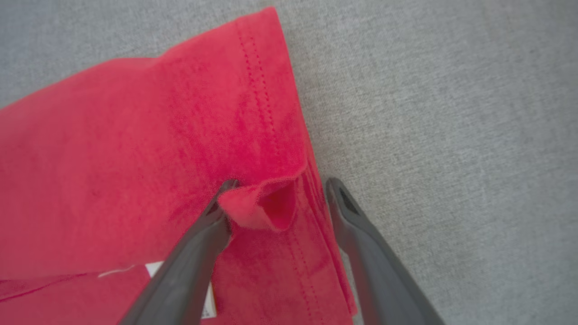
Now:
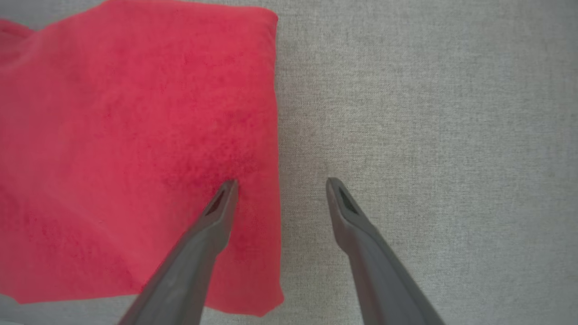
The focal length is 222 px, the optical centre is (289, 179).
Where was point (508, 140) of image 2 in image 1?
[449, 113]
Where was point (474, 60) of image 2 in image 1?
[369, 26]
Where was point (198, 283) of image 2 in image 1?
on the gripper
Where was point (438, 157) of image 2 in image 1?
[357, 164]
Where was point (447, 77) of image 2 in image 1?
[339, 59]
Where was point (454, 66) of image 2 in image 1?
[343, 43]
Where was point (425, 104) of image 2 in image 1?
[319, 102]
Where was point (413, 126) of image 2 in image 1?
[313, 135]
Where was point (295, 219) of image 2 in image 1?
hidden
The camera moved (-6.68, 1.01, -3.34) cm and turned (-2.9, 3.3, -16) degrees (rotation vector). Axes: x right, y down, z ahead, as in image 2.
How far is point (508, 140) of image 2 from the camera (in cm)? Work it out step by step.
Match in image 1: (449, 113)
Lens distortion: too large to triangulate
Depth by eye ≈ 13.9 cm
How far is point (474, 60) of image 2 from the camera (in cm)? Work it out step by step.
Match in image 1: (369, 26)
Lens distortion: too large to triangulate
Depth by eye ≈ 13.8 cm
